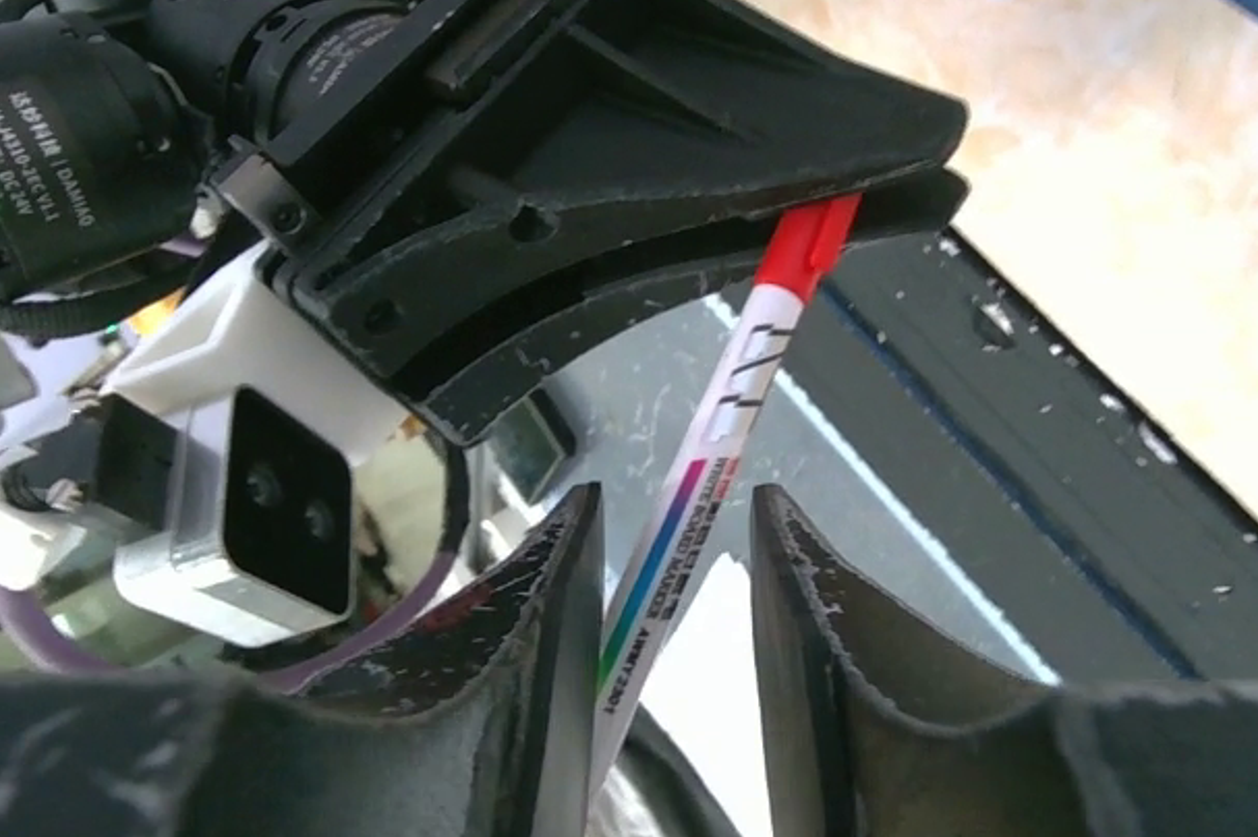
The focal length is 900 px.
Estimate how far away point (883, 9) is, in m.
0.28
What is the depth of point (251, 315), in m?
0.18
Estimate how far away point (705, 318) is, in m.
0.43
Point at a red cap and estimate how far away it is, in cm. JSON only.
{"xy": [811, 233], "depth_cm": 16.6}
